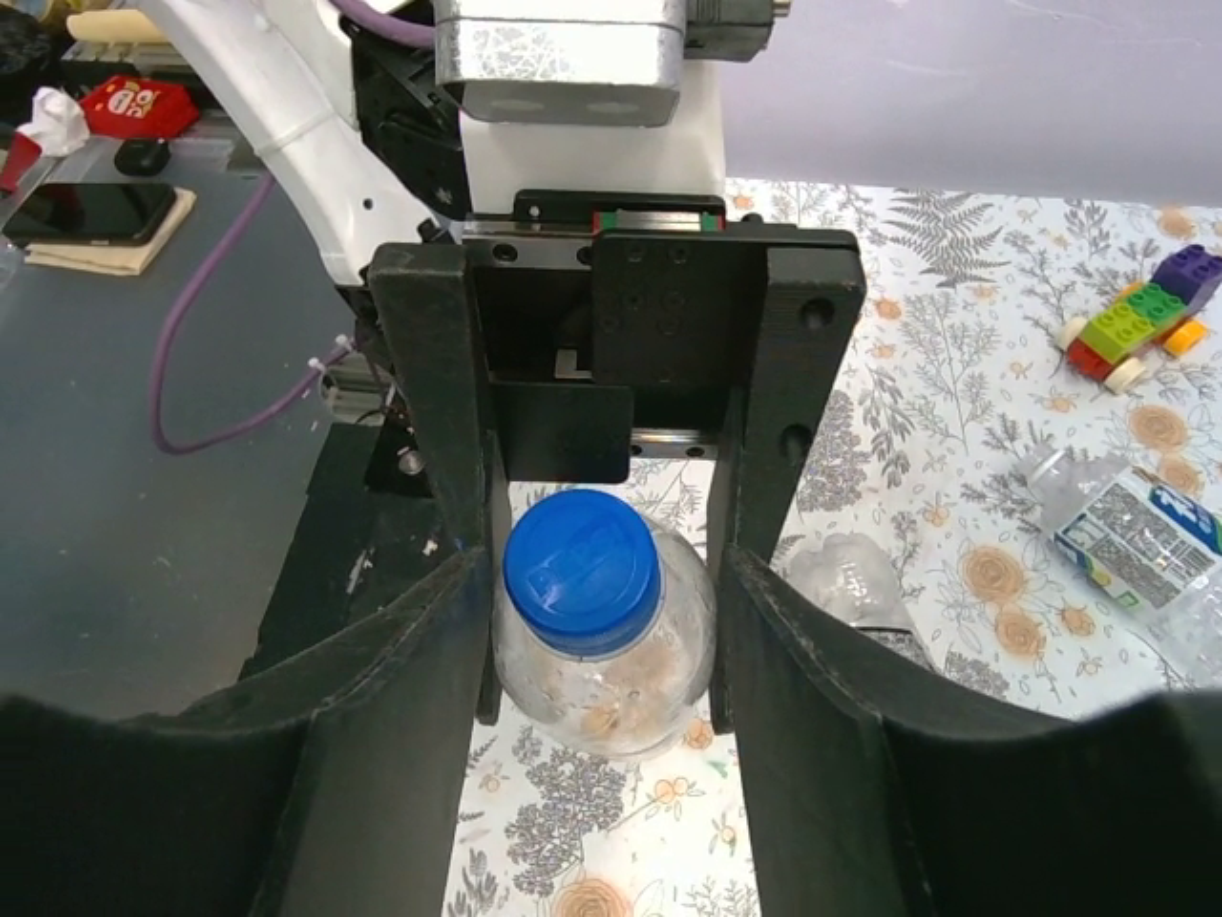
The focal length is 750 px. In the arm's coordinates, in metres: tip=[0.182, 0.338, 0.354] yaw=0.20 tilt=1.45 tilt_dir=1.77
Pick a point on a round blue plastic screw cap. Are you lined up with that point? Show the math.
Round blue plastic screw cap: at (583, 574)
Going straight down, the gripper lands at: (604, 563)
Error right in the image ~ -0.003 m
Error up in the image ~ -0.006 m
Image right, in the arm's axes = (cos(yaw), sin(yaw)) = (cos(0.20), sin(0.20)) = (0.980, 0.199)
Image up, in the arm's axes = (-sin(yaw), cos(yaw)) = (-0.199, 0.980)
Move = error right * image right + error up * image up = -0.003 * (0.980, 0.199) + (-0.006) * (-0.199, 0.980) = (-0.002, -0.006) m
Goal = tip + move = (0.182, 0.338) + (-0.002, -0.006) = (0.180, 0.332) m
Length of the move = sqrt((-0.002)**2 + (-0.006)**2) = 0.006 m
Lined up (within 0.02 m)? 0.006 < 0.02, so yes
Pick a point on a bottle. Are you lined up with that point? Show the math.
Bottle: at (604, 616)
Going straight down, the gripper lands at: (604, 563)
Error right in the image ~ 0.000 m
Error up in the image ~ -0.014 m
Image right, in the arm's axes = (cos(yaw), sin(yaw)) = (cos(0.20), sin(0.20)) = (0.980, 0.199)
Image up, in the arm's axes = (-sin(yaw), cos(yaw)) = (-0.199, 0.980)
Move = error right * image right + error up * image up = 0.000 * (0.980, 0.199) + (-0.014) * (-0.199, 0.980) = (0.003, -0.014) m
Goal = tip + move = (0.182, 0.338) + (0.003, -0.014) = (0.185, 0.324) m
Length of the move = sqrt(0.003**2 + (-0.014)**2) = 0.014 m
Lined up (within 0.02 m)? 0.014 < 0.02, so yes
